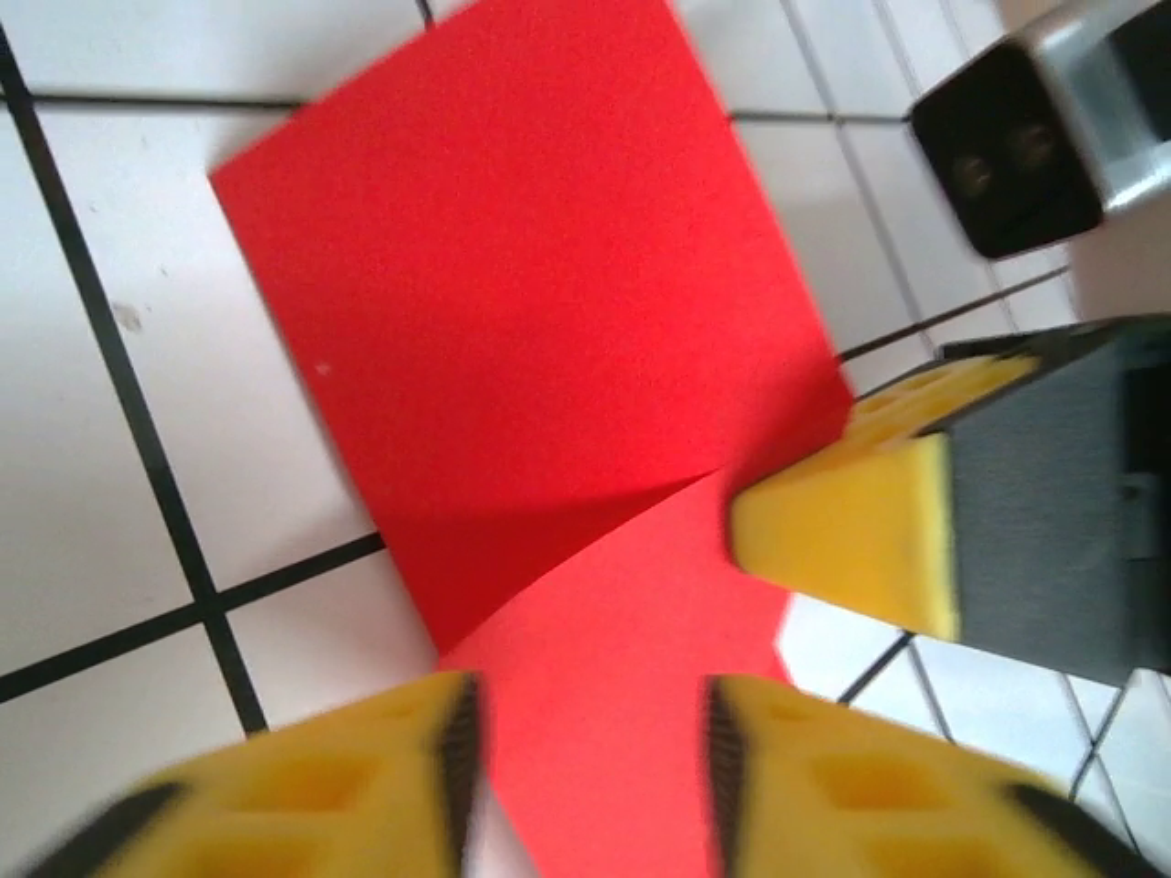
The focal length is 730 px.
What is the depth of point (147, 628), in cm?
12.4
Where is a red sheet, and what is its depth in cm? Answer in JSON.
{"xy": [513, 311], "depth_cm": 14.2}
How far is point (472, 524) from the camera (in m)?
0.146
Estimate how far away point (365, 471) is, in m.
0.149
